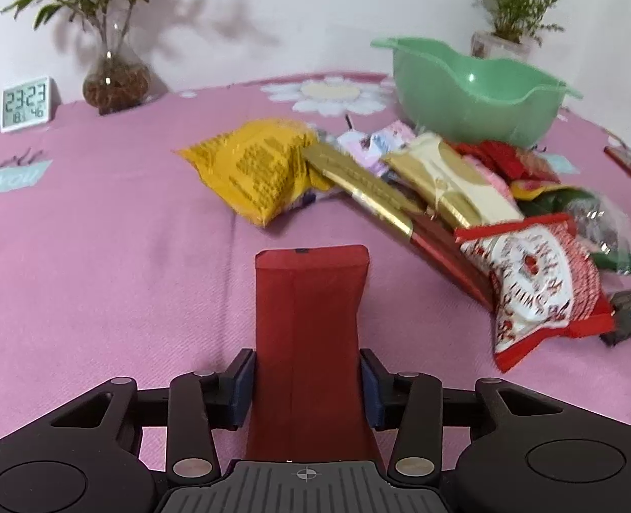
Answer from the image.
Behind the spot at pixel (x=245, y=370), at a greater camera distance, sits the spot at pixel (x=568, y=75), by 48cm.
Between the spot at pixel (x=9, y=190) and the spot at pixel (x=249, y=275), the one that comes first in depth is the spot at pixel (x=249, y=275).
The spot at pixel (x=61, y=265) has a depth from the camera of 21cm.
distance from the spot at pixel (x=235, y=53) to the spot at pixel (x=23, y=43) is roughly 34cm
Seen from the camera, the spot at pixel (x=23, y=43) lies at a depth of 37cm.
